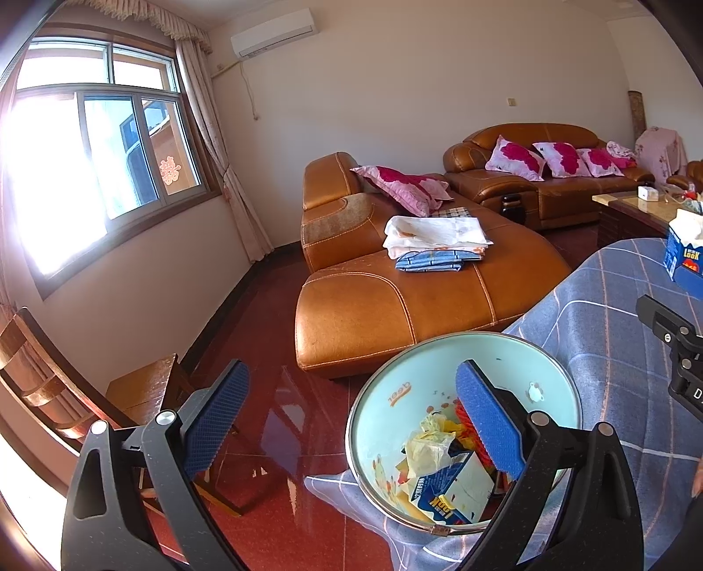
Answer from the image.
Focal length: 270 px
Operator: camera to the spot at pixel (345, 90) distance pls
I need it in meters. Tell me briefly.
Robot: 2.01 m or so.
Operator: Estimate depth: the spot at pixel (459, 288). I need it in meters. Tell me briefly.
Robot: Depth: 0.78 m.
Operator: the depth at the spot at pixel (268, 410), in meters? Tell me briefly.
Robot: Approximately 1.06 m.
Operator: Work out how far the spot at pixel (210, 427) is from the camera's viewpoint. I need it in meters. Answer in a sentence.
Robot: It's about 0.08 m away.
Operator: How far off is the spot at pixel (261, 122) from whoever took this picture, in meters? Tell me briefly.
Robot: 2.13 m, roughly.
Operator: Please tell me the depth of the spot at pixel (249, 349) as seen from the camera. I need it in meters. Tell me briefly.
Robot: 1.50 m or so.
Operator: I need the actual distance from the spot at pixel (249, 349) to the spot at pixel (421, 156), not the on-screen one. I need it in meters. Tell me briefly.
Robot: Best guess: 2.19 m.
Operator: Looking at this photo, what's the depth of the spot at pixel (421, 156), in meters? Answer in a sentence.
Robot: The spot at pixel (421, 156) sits about 2.29 m away.
